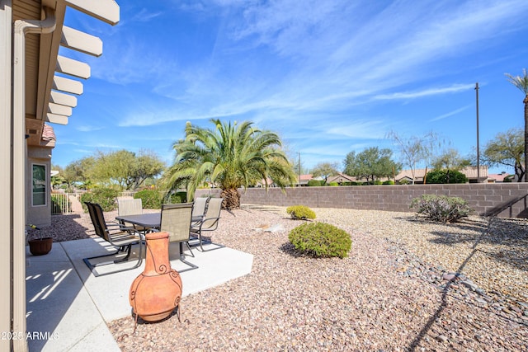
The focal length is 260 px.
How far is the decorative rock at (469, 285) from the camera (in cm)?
370.6
